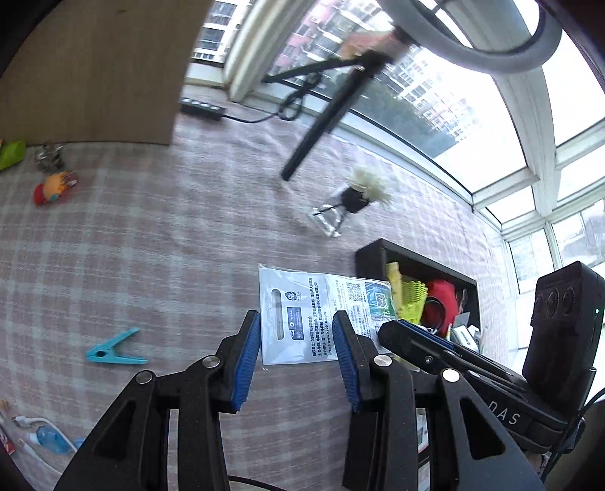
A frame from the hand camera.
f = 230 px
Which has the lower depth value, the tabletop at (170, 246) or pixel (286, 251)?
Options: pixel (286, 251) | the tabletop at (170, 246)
the tabletop at (170, 246)
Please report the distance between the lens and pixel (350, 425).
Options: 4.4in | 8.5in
8.5in
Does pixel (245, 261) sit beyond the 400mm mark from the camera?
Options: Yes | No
No
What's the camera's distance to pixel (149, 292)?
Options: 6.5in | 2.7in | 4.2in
6.5in
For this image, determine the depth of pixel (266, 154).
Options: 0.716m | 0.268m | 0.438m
0.268m
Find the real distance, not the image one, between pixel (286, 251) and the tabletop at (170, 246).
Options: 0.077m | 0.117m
0.117m
